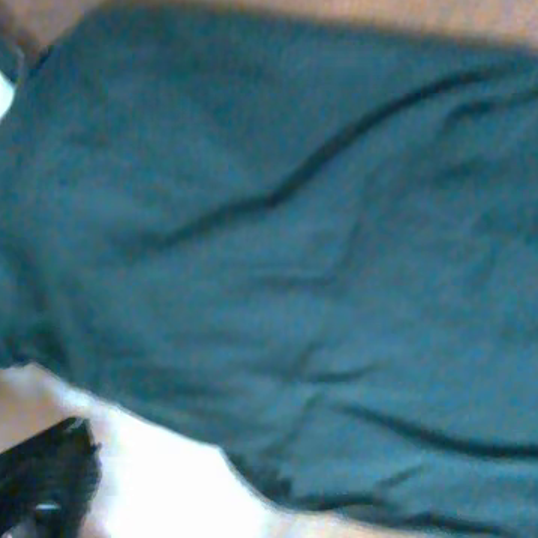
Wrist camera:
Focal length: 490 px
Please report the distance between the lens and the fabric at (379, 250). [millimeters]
242 mm
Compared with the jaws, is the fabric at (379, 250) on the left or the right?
Right
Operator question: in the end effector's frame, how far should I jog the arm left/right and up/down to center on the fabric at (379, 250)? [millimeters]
Right 28 mm / down 22 mm
